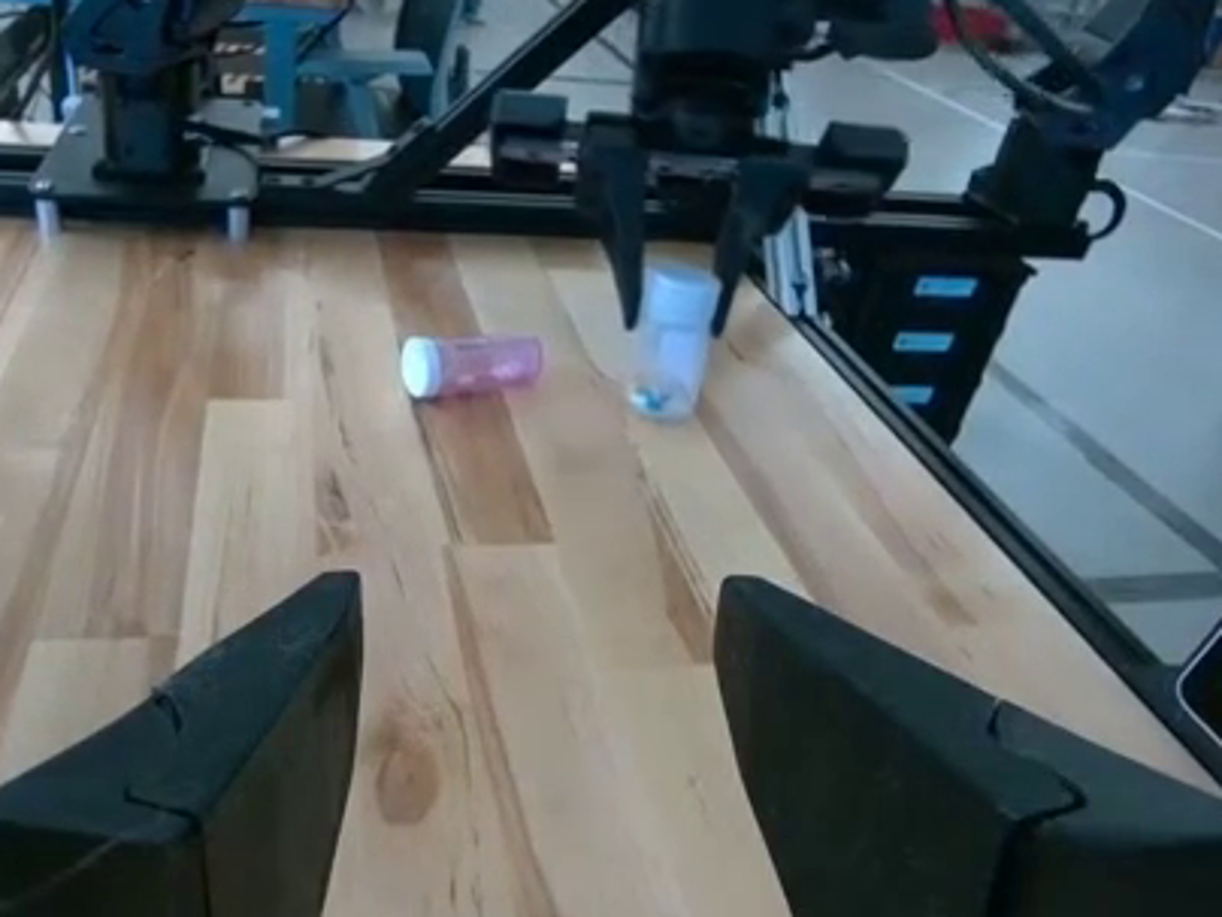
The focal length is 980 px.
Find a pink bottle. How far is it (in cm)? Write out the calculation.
Pixel: (473, 367)
Endpoints: (400, 369), (539, 369)
Size in pixels = 539 - 400 = 139 px
Physical size: about 6.6 cm
Distance = focal length * physical size / size in pixels = 980 * 6.6 / 139 = 46.5 cm
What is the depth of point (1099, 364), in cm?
256.5
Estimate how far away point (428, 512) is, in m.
0.371
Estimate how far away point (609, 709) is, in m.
0.300
